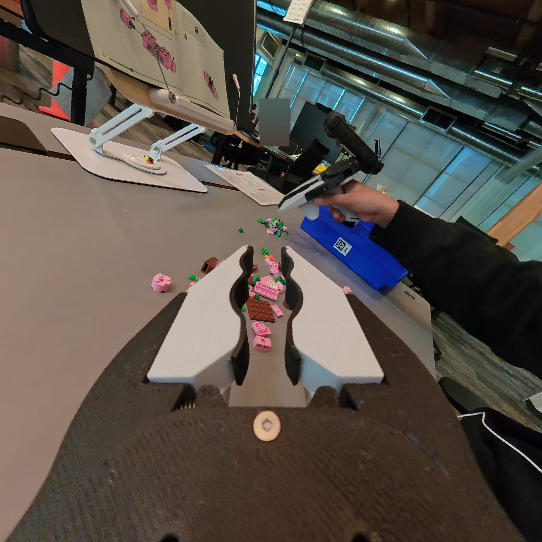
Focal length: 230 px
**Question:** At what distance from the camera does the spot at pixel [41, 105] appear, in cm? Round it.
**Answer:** 218 centimeters from the camera.

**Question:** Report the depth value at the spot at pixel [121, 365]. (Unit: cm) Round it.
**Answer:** 7 centimeters from the camera.

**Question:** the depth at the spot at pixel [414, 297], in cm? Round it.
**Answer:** Around 66 centimeters.

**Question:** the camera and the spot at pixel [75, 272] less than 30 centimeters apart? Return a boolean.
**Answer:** true

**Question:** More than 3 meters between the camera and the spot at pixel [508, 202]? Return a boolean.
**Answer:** true

